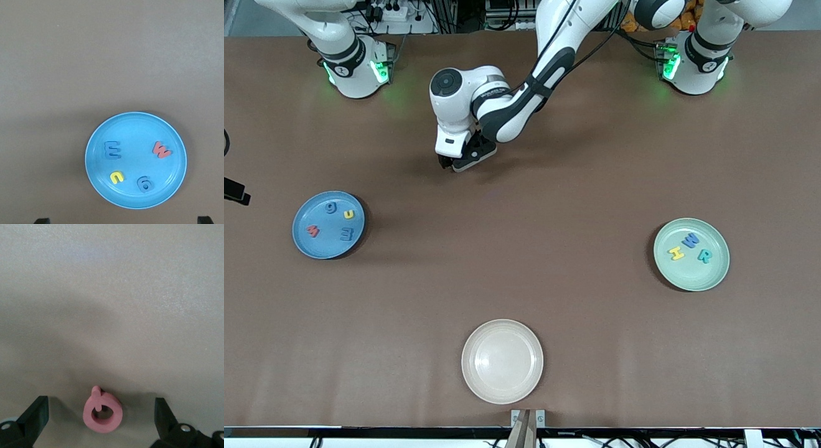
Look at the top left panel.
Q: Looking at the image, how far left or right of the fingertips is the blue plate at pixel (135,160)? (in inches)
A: 0.1 inches to the right
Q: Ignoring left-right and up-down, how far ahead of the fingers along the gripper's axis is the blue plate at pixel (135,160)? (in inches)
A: approximately 13.2 inches
